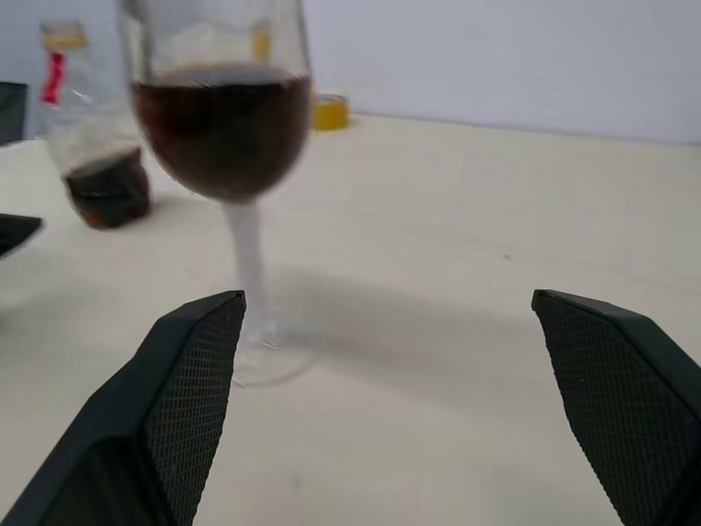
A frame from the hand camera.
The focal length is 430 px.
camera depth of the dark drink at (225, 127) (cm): 16
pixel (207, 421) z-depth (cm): 8
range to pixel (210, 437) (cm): 8
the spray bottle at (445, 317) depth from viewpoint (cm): no spray bottle in this image
